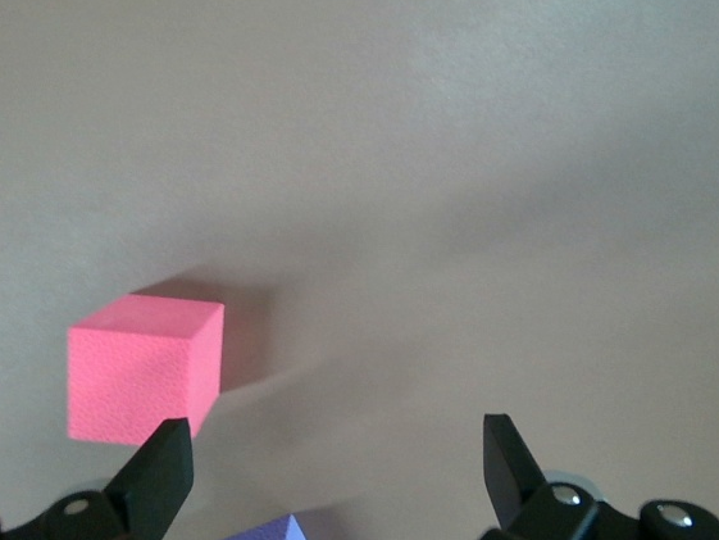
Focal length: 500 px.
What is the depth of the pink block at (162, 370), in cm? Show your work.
True size ≈ 8.0 cm
Edges: (69, 366), (220, 374)
Apparent size = sqrt((220 - 69)^2 + (374 - 366)^2) = 151 px
Depth = focal length * true size / apparent size = 500 * 8.0 / 151 = 26.5 cm
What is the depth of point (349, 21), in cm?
27.3
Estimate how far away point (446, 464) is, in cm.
31.9
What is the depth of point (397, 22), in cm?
27.3
